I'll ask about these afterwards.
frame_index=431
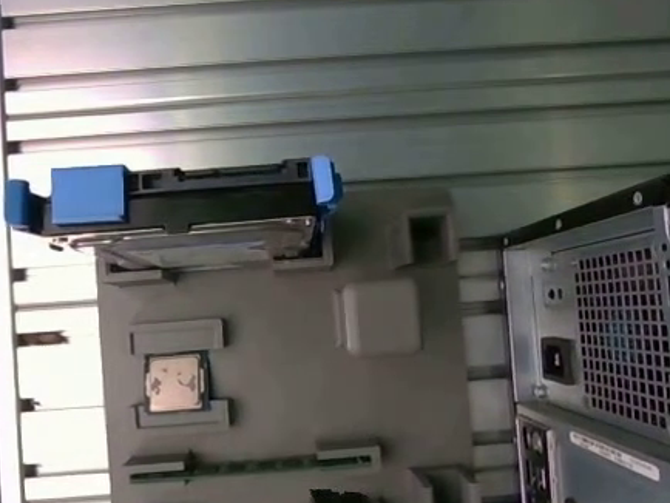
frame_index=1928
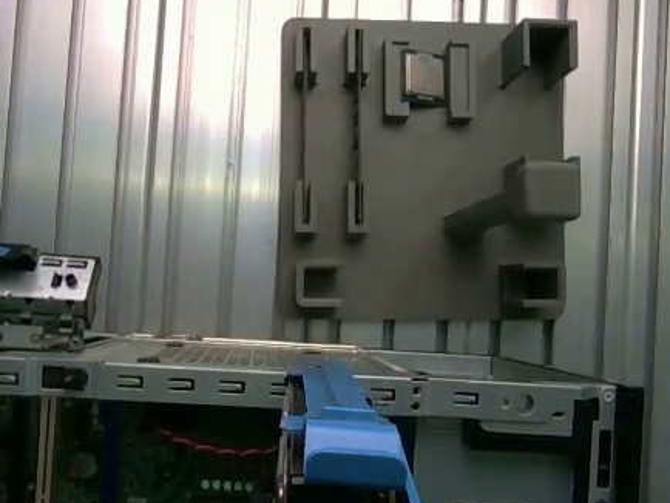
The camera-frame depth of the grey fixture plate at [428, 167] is 449 mm.
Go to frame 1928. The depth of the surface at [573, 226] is 471 mm.
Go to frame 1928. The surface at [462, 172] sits 452 mm from the camera.
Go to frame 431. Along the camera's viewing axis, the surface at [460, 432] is 367 mm out.
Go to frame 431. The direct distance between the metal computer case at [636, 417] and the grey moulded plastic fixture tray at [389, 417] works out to 140 mm.
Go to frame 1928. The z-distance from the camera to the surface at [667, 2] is 495 mm.
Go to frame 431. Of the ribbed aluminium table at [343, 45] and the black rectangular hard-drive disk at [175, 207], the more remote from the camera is the ribbed aluminium table.
